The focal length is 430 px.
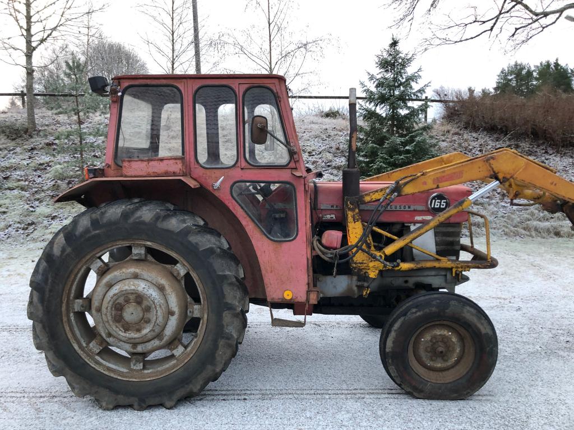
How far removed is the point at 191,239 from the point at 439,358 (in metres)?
2.02

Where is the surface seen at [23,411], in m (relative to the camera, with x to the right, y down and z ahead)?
(-1.82, 1.36, 3.00)

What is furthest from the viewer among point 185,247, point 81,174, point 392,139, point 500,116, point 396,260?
point 500,116

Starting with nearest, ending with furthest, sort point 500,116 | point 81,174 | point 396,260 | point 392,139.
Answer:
point 396,260, point 392,139, point 81,174, point 500,116

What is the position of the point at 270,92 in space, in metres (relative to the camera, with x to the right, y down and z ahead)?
(-0.12, -0.92, 3.26)

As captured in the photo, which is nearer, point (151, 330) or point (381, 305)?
point (151, 330)

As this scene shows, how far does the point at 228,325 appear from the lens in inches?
119

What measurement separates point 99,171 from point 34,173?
33.6 ft

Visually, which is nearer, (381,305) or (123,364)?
(123,364)

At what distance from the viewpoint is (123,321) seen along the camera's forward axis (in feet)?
10.2

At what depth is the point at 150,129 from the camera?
3.35 m

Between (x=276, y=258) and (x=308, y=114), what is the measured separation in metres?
12.9

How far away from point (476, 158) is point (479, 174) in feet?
0.42

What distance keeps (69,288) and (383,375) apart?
2521 millimetres

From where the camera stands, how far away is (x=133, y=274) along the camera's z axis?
3139mm

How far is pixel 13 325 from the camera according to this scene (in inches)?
180

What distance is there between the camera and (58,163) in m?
12.3

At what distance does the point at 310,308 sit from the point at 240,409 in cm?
96

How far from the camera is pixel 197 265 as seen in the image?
3014mm

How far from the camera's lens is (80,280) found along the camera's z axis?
3.15 meters

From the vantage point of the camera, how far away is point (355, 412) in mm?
2994

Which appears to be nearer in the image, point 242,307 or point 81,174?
point 242,307

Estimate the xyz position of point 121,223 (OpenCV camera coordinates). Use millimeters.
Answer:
(-1147, 56, 3014)
